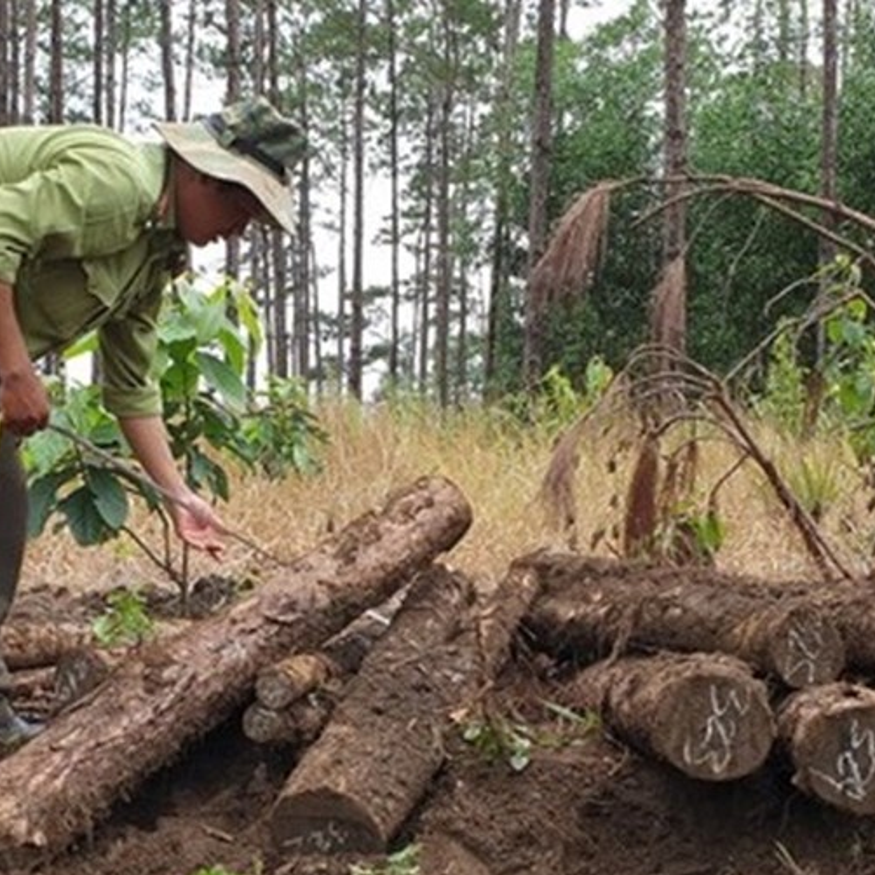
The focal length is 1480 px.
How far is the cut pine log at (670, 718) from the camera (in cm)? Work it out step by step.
Edge pixels: (584, 669), (761, 768)
Real size ≈ 36.3 cm
Size in the image = √((761 - 584)² + (768 - 669)²) = 203 px
Distance = focal length · real size / size in the image = 1480 · 36.3 / 203 = 264.7 cm
